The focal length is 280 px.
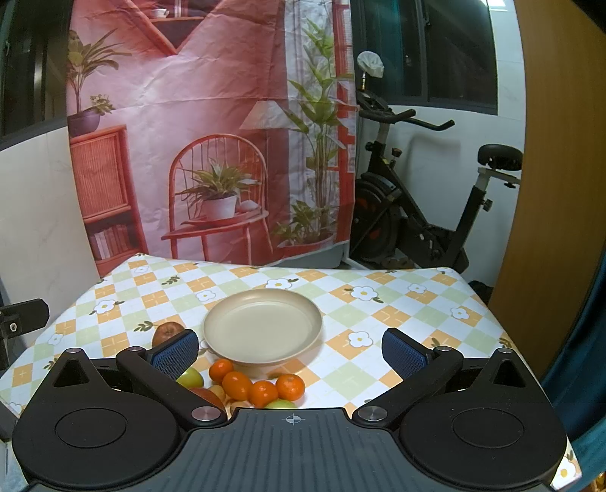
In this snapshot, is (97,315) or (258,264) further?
(258,264)

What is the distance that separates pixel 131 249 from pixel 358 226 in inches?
46.00

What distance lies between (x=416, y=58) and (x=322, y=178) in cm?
108.6

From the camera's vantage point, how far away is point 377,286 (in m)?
0.585

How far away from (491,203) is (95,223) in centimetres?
149.8

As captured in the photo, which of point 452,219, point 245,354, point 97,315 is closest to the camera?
point 245,354

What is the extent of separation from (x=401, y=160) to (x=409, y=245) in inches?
21.61

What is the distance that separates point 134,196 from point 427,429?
1.029 meters

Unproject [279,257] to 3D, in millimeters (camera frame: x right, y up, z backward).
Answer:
(-50, 31, -1332)

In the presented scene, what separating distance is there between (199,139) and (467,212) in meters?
1.101

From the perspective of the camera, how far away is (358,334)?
45.0 centimetres

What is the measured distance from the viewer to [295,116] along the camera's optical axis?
3.576ft

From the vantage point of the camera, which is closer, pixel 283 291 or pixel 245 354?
pixel 245 354

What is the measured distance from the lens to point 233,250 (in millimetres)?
1178

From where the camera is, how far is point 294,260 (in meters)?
1.388

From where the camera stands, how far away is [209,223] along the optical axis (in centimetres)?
107.0

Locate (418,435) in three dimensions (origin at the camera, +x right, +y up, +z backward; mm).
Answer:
(27, -35, -46)

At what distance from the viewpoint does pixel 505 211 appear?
106.3cm

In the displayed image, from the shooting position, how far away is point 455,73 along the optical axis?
1093 millimetres

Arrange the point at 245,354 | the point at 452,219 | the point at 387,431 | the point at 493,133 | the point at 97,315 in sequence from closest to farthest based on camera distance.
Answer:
the point at 387,431, the point at 245,354, the point at 97,315, the point at 493,133, the point at 452,219

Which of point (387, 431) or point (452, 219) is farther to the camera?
point (452, 219)

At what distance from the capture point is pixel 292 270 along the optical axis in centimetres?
66.6

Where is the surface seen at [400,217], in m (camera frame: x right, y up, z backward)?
(0.566, 0.240, -1.359)
